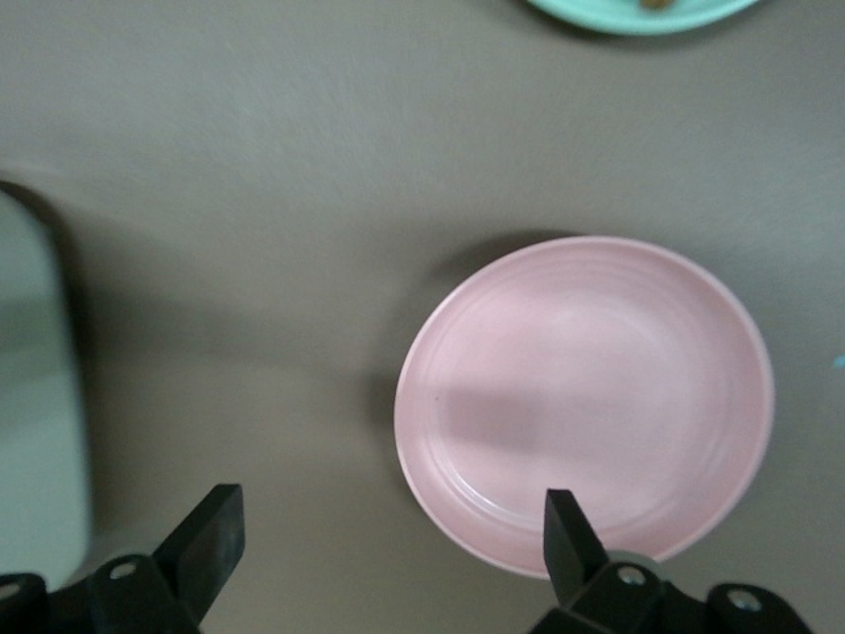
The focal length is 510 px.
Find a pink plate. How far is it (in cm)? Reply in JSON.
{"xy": [588, 403], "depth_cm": 29.3}
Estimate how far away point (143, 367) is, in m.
0.294
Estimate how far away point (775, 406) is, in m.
0.292
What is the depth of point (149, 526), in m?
0.321
